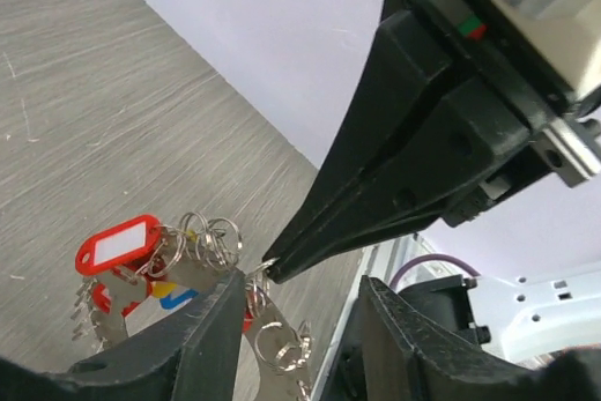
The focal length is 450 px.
The gripper backs away from the red-tagged key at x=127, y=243 by moving to the right.
The correct sideways move for the gripper to avoid the yellow tag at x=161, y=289 is to the right.
